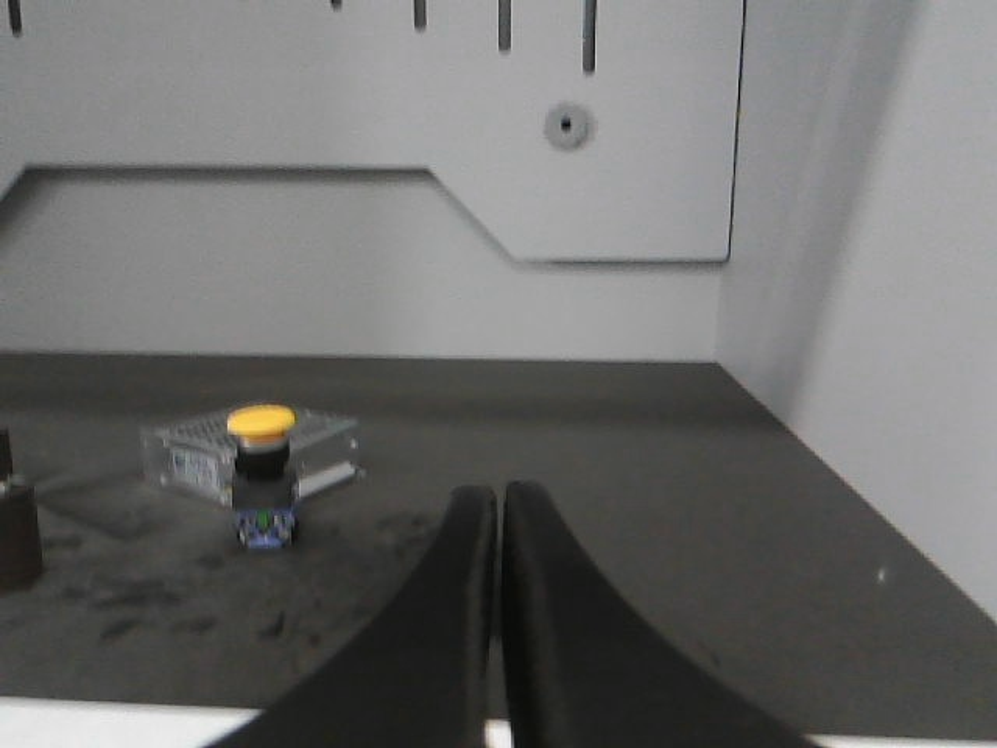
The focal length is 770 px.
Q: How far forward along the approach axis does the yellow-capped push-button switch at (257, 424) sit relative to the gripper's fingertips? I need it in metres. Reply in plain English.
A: Close to 0.297 metres.
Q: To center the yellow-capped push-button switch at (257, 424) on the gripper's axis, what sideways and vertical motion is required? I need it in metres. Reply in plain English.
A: To center the yellow-capped push-button switch at (257, 424) on the tool axis, the gripper moves 0.134 metres left and 0.129 metres down.
